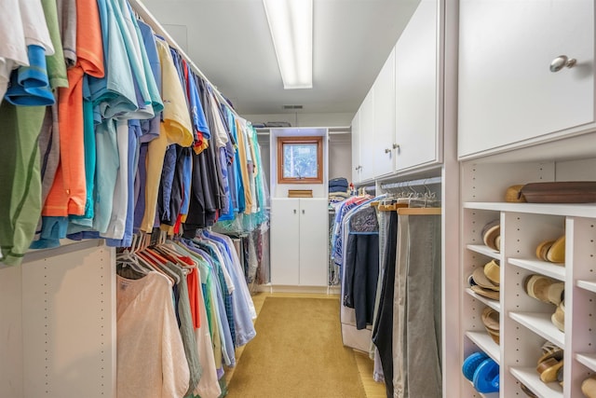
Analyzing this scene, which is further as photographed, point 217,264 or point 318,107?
point 318,107

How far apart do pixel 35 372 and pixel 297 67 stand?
2369 millimetres

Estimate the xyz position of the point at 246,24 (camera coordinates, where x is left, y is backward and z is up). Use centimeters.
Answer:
(37, -182, 125)

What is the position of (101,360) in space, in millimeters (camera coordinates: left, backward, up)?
(709, -920, -583)

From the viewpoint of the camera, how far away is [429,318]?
1.14 metres

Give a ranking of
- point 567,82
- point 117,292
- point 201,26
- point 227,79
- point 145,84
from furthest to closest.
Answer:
point 227,79, point 201,26, point 117,292, point 145,84, point 567,82

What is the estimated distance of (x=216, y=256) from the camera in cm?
159

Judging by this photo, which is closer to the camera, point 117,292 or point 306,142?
point 117,292

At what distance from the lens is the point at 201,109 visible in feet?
3.89

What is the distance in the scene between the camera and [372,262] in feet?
5.61

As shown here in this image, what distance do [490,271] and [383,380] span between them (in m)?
1.16

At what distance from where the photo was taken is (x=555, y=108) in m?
0.58

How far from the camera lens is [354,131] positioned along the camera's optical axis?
2.95 meters

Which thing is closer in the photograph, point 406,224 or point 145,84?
point 145,84

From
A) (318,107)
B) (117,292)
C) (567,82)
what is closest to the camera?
(567,82)

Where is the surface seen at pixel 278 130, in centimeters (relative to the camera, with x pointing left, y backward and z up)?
(25, -327, 88)

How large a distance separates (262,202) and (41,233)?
2.01m

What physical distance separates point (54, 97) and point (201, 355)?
1185 mm

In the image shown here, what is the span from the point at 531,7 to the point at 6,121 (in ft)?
4.01

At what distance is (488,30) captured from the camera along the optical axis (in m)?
0.79

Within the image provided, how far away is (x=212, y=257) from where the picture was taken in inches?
62.0

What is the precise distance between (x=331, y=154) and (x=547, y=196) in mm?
3135

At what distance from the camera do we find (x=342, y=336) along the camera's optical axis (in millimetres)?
2127
